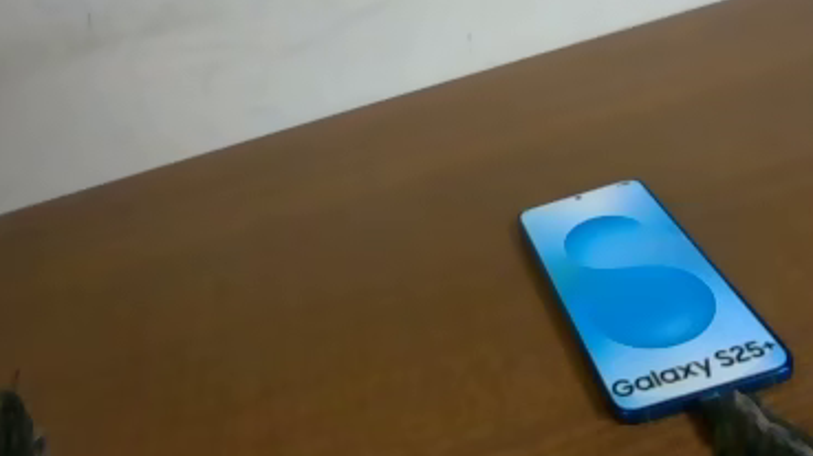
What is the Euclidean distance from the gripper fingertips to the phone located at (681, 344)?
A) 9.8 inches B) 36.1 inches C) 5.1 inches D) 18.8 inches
A) 9.8 inches

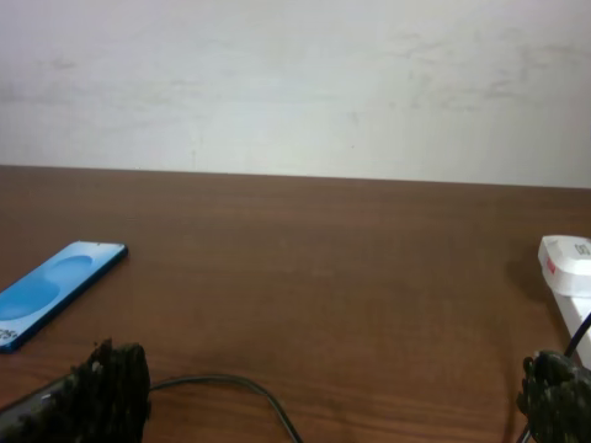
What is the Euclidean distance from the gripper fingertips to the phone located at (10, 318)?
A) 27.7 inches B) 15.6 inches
B) 15.6 inches

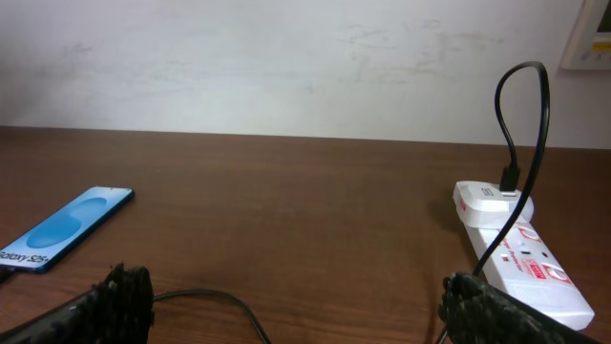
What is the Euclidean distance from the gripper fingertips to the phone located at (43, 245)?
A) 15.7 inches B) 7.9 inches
A) 15.7 inches

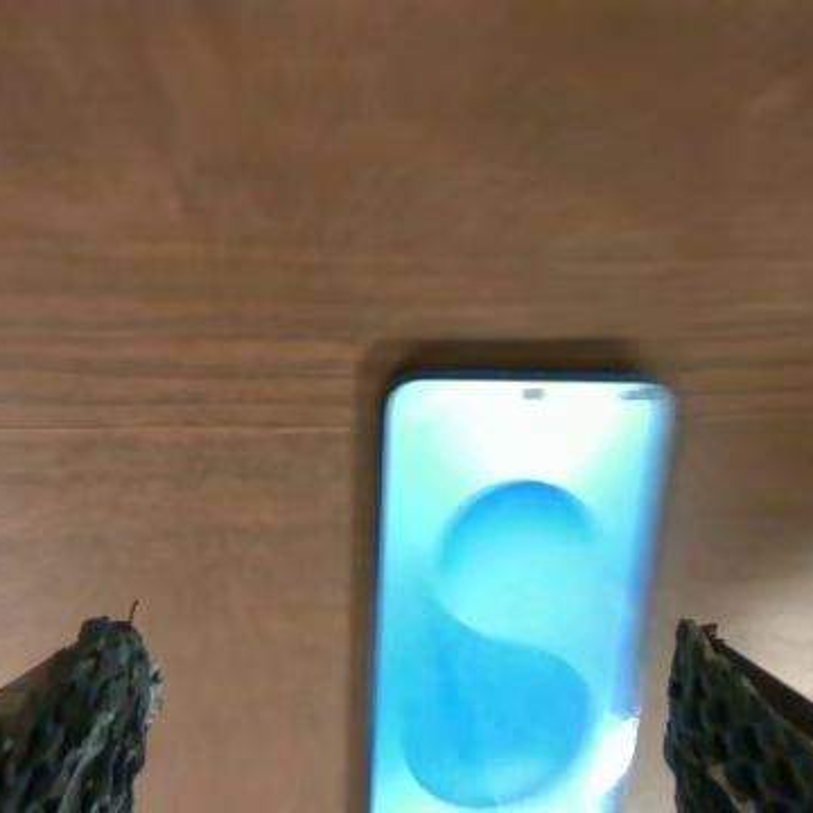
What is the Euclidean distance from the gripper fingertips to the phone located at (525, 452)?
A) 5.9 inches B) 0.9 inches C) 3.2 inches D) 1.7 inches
C) 3.2 inches

